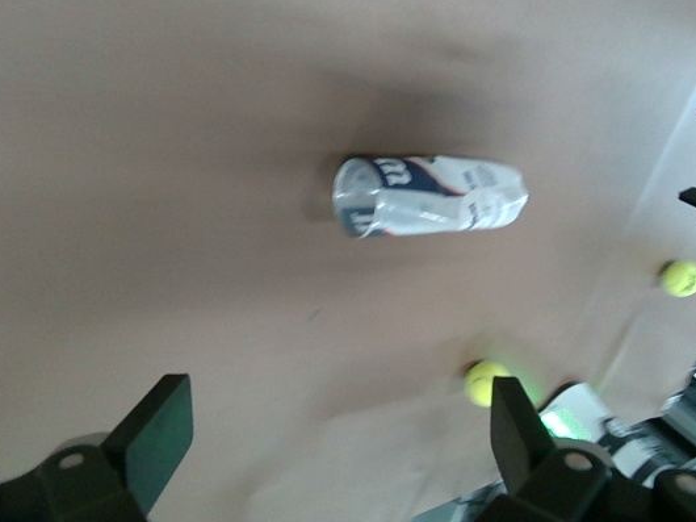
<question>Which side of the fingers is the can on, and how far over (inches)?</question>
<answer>Around 2.6 inches right.</answer>
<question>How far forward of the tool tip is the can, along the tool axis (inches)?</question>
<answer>Roughly 13.5 inches ahead of the tips.</answer>
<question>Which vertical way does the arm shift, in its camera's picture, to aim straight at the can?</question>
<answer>Should be up.</answer>
